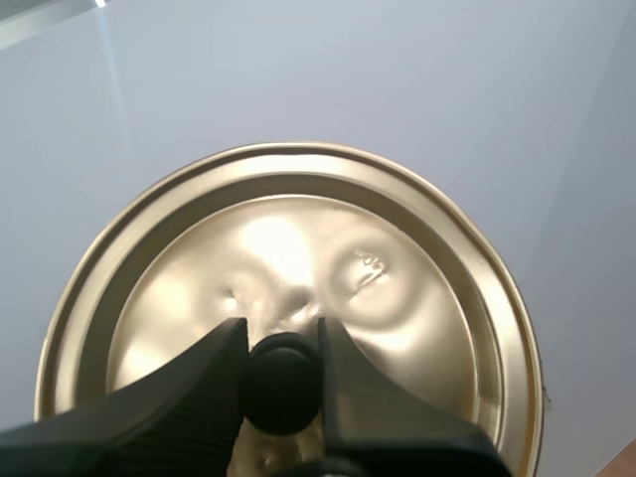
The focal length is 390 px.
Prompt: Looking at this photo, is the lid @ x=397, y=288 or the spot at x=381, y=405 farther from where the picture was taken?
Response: The lid @ x=397, y=288, I'd say.

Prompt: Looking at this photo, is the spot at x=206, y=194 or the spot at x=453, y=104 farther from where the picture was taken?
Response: The spot at x=453, y=104, I'd say.

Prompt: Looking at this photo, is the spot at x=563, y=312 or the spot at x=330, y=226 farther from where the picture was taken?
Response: The spot at x=563, y=312, I'd say.

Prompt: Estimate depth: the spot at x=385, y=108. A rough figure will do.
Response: The spot at x=385, y=108 sits about 48 centimeters away.

